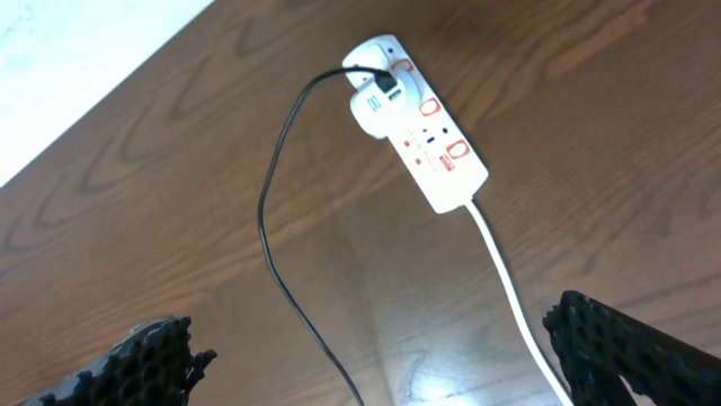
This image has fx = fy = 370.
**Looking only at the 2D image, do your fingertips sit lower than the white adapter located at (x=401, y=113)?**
yes

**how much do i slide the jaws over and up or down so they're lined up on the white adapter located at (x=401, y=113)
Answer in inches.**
1.7 inches to the right; 0.0 inches up

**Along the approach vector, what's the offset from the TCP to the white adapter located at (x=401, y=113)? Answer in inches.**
~11.5 inches

